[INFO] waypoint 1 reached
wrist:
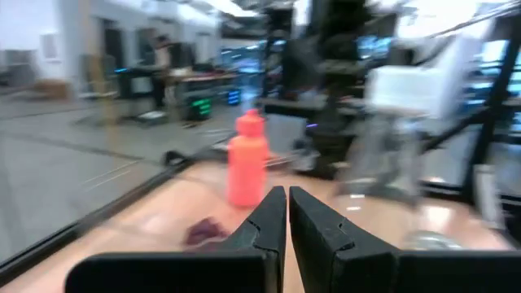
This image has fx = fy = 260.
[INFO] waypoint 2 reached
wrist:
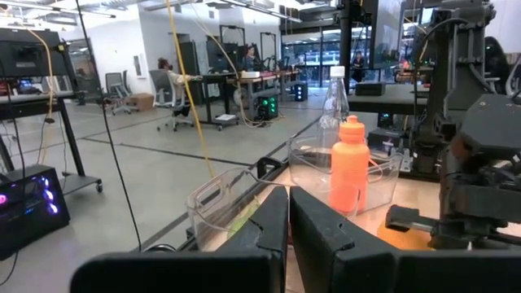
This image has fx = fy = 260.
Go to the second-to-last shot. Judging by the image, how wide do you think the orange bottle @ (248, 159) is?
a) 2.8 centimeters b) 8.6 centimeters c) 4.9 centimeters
b)

